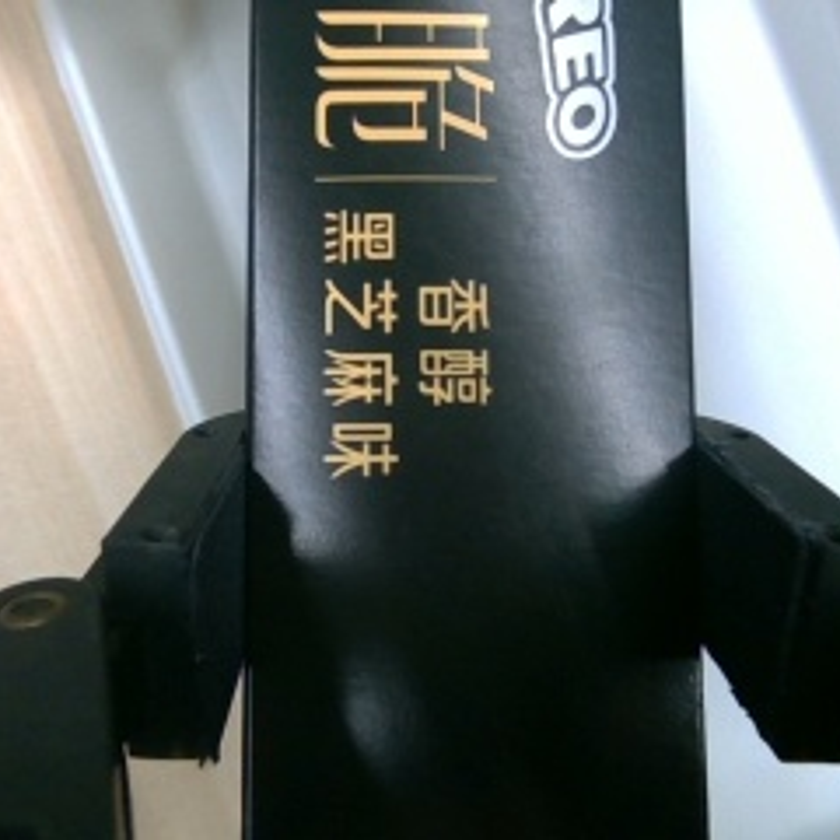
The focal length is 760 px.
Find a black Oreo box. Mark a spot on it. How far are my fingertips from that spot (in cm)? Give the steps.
Where the fingertips would meet: pixel (457, 463), depth ≈ 11.2 cm
Black Oreo box: pixel (474, 579), depth ≈ 8.8 cm
Ahead = object depth - fingertip depth = 8.8 - 11.2 = -2.4 cm
Right of the fingertips ≈ 0.0 cm
Down from the fingertips ≈ 1.2 cm
Distance = √(ahead² + right² + down²) = √((-2.4)² + 0.0² + 1.2²) = 2.7 cm
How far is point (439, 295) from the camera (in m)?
0.090
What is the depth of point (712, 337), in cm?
20.4
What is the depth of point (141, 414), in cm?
18.5
